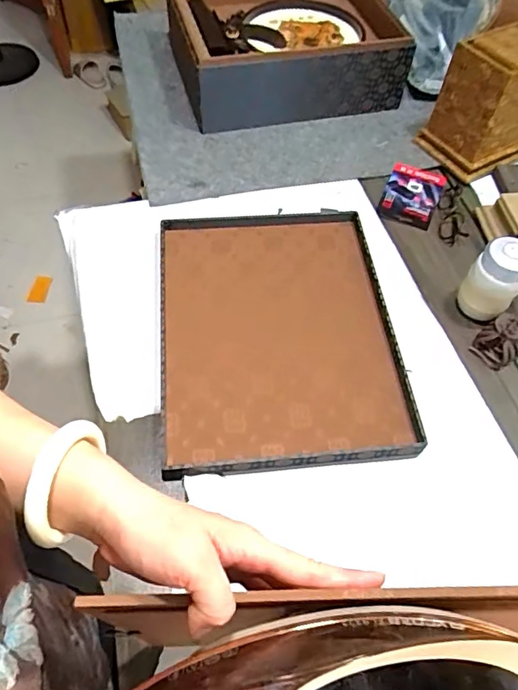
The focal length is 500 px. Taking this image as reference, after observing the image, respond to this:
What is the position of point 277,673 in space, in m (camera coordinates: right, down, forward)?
(0.009, 0.164, 0.248)

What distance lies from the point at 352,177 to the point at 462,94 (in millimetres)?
255

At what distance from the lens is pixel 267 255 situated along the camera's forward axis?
875mm

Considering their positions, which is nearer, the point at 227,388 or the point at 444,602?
the point at 444,602

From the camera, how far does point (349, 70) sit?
1.017 metres

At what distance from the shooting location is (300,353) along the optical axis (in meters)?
0.744

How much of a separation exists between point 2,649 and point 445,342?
27.88 inches

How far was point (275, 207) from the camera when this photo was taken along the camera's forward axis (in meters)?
0.917

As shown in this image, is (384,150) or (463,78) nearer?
(463,78)

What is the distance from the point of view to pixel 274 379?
722 mm

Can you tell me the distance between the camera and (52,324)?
1696 mm

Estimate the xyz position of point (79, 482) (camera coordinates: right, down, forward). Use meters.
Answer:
(-0.108, 0.082, 0.300)

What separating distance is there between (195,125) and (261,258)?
14.50 inches

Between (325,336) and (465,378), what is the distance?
0.726 ft

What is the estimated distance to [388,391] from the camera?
0.721 metres

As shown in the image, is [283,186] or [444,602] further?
[283,186]

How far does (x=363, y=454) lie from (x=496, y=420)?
0.221 meters

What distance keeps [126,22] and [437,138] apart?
2.767 feet

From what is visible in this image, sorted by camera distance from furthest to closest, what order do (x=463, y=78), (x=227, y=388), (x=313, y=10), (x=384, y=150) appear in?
(x=313, y=10) > (x=384, y=150) > (x=463, y=78) > (x=227, y=388)

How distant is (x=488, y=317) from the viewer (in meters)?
0.803

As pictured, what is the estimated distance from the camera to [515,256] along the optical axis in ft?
2.375

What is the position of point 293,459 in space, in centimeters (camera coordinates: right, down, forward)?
(4.5, 14.9, 64.7)

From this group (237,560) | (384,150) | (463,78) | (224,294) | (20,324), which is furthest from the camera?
(20,324)
